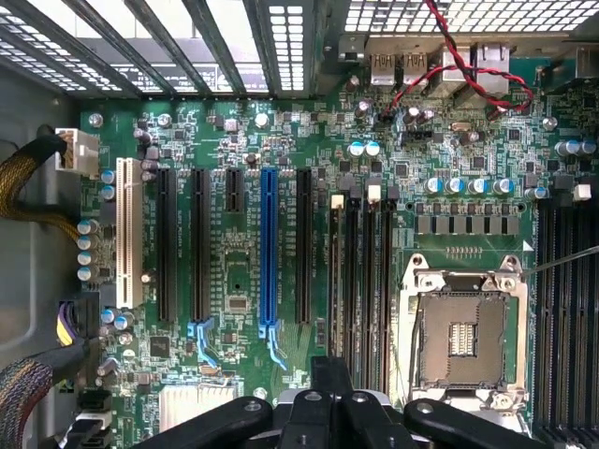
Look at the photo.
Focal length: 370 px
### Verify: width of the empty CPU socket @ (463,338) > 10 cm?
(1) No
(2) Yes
1

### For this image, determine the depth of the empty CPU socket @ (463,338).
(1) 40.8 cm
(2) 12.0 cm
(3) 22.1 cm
3

